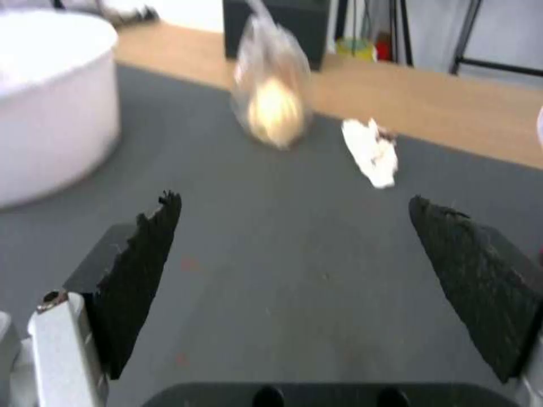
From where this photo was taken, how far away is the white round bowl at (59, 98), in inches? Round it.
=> roughly 10 in
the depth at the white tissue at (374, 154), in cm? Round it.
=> roughly 33 cm
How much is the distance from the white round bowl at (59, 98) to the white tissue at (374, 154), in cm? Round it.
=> roughly 32 cm
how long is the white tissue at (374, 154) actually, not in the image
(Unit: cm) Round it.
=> roughly 9 cm
